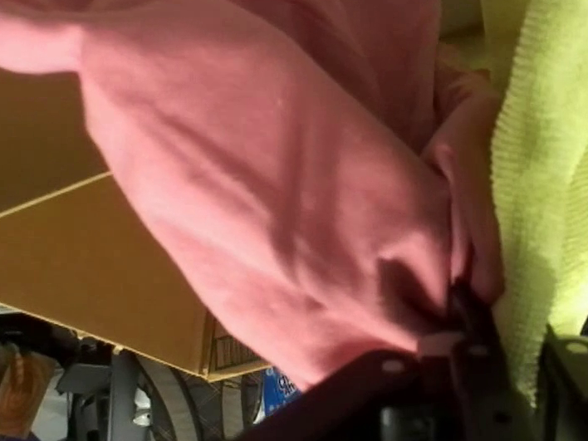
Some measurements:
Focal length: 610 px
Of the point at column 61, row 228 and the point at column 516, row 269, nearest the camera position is the point at column 516, row 269.
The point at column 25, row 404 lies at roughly 111.0 in from the camera.
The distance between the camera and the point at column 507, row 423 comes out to 3.6 in.
